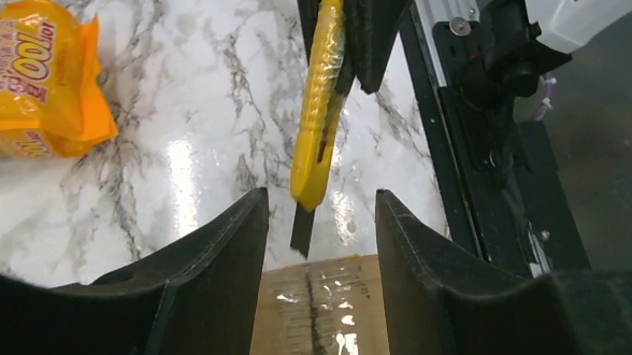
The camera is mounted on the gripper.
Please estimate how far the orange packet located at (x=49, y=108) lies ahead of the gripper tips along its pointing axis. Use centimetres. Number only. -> 16.1
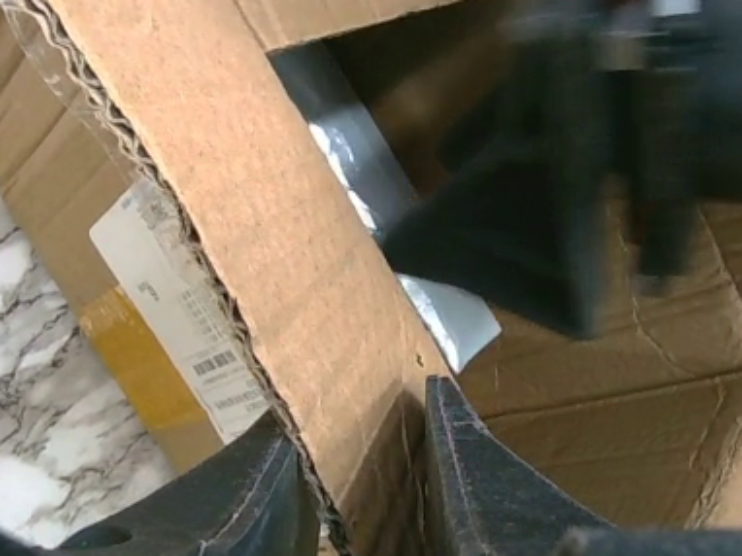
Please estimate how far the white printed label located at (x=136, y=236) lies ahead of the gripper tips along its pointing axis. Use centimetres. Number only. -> 9.0
